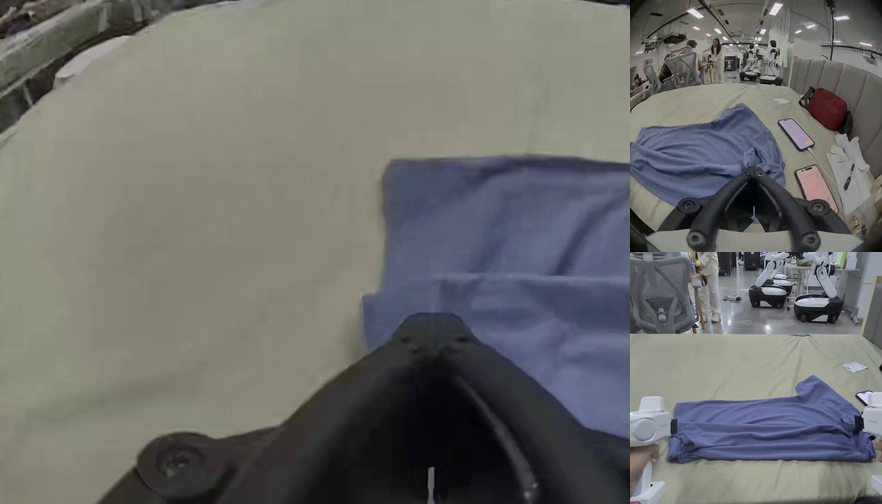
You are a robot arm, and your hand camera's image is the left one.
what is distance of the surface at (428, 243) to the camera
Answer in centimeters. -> 24.2 cm
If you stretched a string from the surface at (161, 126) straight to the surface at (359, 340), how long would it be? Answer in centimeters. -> 38.4 cm
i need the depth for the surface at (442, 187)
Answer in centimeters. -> 27.2 cm
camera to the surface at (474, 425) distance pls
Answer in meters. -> 0.079 m
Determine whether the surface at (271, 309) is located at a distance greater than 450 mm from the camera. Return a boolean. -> False
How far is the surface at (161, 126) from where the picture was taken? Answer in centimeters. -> 44.2 cm
